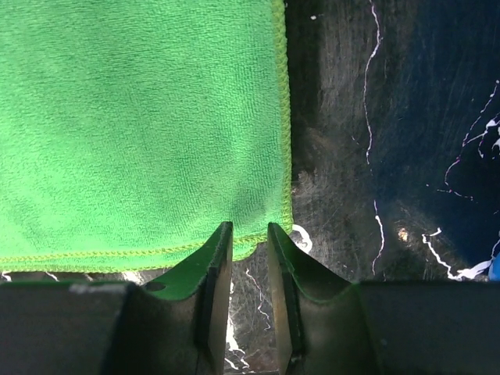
2 centimeters forward along the gripper axis — would that still leave it short of the green towel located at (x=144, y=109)? Write 1 for yes and 0 for no.
1
How far left/right must the TCP travel to sit in line with the green towel? Use centimetres. Reply in plain English.
4.7 centimeters to the left, roughly.
